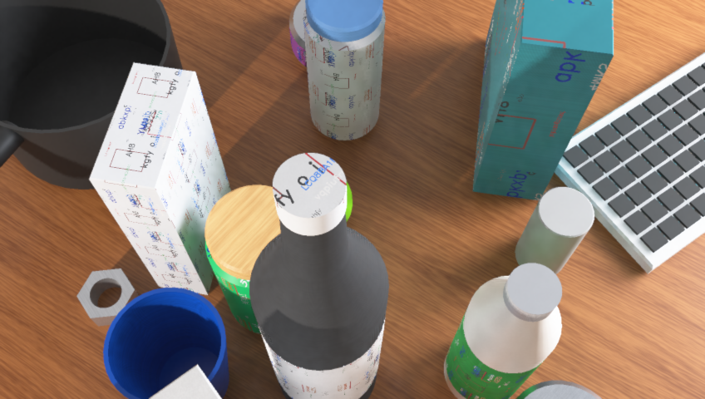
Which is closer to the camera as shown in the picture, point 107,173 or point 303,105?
point 107,173

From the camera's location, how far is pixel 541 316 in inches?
15.84

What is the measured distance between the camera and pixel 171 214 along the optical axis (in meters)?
0.468

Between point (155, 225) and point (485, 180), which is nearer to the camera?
point (155, 225)

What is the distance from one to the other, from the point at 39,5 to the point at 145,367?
33.9 cm

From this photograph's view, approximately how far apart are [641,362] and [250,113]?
15.38 inches

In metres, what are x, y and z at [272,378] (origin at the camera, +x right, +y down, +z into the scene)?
(-0.061, 0.137, 0.564)

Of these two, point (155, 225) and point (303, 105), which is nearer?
point (155, 225)

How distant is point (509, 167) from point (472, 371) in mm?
181

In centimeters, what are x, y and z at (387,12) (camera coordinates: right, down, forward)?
(3.4, -18.5, 72.9)

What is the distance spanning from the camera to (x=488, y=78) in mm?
637

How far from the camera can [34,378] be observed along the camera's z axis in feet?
1.847

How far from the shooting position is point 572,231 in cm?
53.1

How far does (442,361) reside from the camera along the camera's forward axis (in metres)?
0.571

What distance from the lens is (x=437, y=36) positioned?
716mm

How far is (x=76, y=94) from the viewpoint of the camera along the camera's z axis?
2.222 feet

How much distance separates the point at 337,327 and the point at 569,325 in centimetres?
27.9
